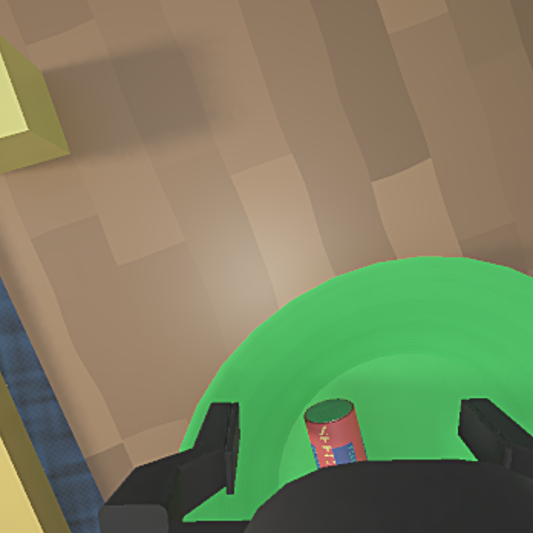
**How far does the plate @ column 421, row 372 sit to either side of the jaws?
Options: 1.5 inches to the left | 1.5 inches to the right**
1.5 inches to the right

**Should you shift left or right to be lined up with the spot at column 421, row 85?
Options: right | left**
right

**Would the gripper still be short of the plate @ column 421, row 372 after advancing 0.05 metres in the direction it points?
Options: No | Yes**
No

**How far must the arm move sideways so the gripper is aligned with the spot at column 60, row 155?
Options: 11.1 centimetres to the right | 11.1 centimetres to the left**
11.1 centimetres to the left

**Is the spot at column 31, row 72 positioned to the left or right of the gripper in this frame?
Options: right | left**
left

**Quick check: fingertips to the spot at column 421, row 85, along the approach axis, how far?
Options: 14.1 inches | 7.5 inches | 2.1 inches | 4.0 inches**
2.1 inches

